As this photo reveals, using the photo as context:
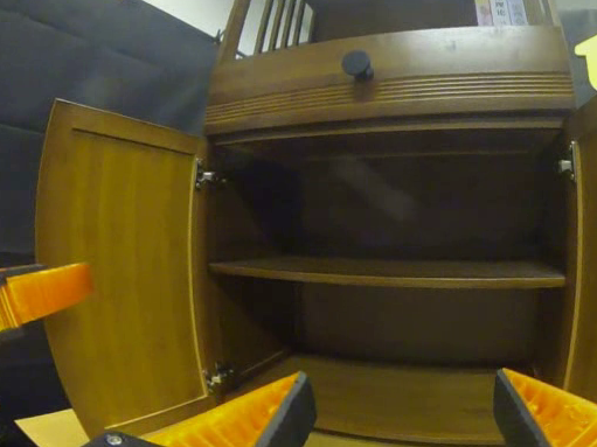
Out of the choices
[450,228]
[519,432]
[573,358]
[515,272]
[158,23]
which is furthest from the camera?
[158,23]

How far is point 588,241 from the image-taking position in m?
0.315

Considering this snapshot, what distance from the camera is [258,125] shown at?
1.864 ft

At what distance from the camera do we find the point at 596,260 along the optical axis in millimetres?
293

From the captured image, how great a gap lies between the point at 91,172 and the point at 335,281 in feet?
1.226

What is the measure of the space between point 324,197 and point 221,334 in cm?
43.1

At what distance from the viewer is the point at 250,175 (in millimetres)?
734

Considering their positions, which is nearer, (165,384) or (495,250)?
(165,384)

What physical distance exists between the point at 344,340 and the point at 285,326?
14.9cm

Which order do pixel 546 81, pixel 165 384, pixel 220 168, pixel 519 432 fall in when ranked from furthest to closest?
pixel 220 168 > pixel 165 384 > pixel 546 81 > pixel 519 432

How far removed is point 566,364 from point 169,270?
57.7 cm

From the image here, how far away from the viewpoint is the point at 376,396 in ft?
2.098

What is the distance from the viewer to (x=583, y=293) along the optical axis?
1.052ft

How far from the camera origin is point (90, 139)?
1.434ft

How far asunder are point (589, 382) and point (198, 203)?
2.014 ft

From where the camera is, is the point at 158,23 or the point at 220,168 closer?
the point at 220,168

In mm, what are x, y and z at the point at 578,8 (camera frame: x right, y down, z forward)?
(983, -946, 889)

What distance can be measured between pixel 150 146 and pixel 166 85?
106.1 centimetres

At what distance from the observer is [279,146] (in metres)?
0.649

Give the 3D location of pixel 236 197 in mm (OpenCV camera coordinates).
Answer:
(-118, -53, 696)

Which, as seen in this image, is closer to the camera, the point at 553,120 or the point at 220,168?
the point at 553,120

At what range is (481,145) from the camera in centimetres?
59.2

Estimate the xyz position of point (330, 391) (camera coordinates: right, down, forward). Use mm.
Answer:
(42, 377, 676)
